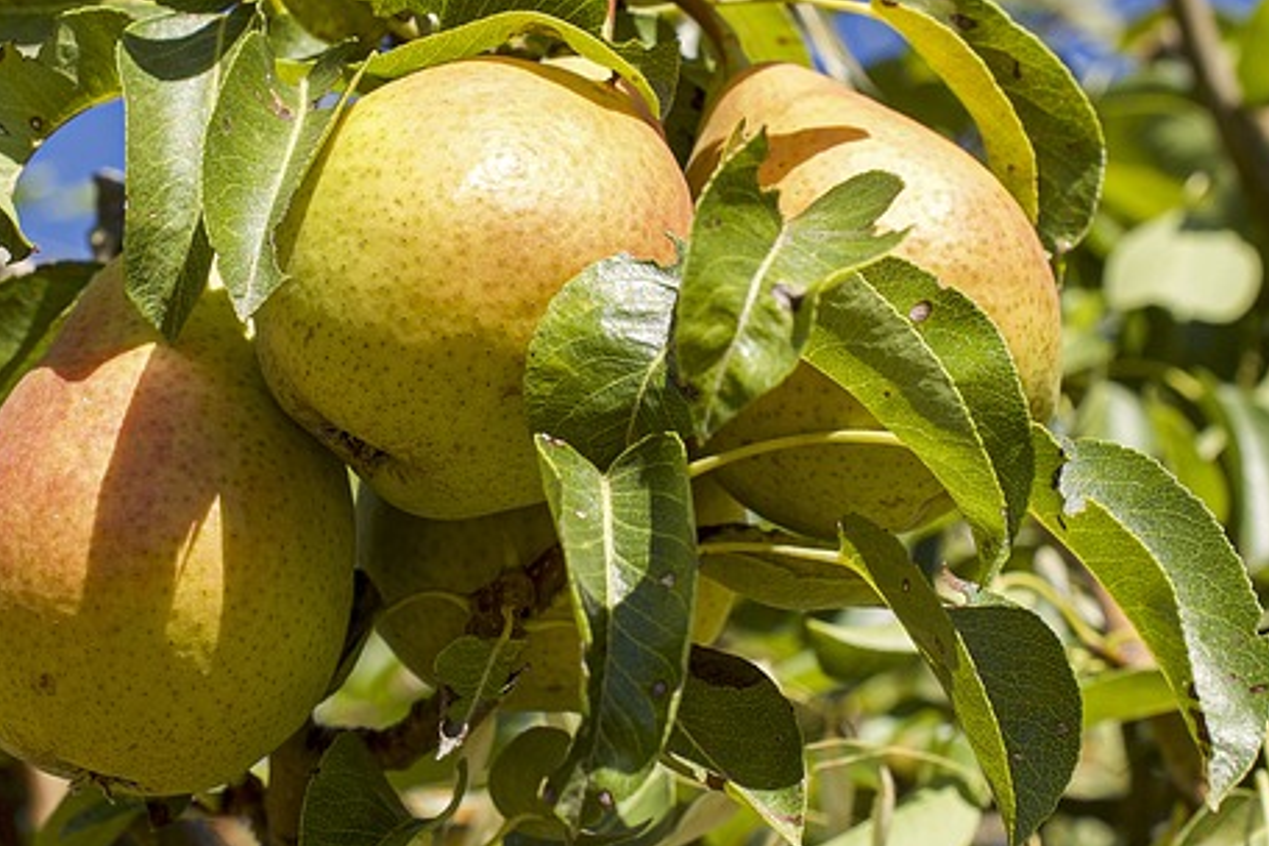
distance from camera to the fruit cluster: 527 mm
distance the green leaf @ (x=624, y=610) to the pear @ (x=148, y=557): 100 mm
